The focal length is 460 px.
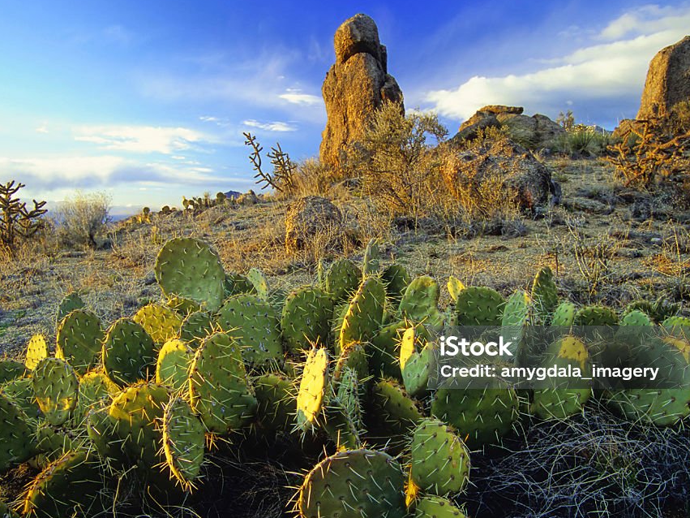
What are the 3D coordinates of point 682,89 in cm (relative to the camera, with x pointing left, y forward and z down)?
(-1244, 1692, -623)

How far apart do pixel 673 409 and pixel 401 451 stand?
45.1 inches

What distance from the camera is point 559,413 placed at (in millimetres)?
1886

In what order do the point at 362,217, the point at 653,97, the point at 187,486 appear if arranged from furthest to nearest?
the point at 653,97 → the point at 362,217 → the point at 187,486

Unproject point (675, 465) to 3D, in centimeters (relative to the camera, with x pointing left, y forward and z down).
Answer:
(-131, 181, 82)

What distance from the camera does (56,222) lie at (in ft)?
36.5

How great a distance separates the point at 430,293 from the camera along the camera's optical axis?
245cm

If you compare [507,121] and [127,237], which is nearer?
[127,237]

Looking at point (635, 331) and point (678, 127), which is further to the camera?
point (678, 127)

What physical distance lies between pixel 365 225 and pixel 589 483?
5010mm

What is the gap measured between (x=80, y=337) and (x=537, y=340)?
231 centimetres

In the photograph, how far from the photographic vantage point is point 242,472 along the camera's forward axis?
1816mm

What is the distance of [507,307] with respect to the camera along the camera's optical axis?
232 cm

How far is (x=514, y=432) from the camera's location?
1890mm

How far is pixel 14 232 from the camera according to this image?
9.06 m

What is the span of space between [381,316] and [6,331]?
155 inches

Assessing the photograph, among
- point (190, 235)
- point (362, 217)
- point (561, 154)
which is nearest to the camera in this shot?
point (362, 217)

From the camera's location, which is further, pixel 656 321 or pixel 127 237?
pixel 127 237

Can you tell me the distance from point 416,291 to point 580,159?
1311 cm

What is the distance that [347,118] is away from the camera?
677 inches

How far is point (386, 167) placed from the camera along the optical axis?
8.10 m

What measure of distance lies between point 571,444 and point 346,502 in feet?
3.43

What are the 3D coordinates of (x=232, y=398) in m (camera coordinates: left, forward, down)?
(0.42, 1.70, 0.52)
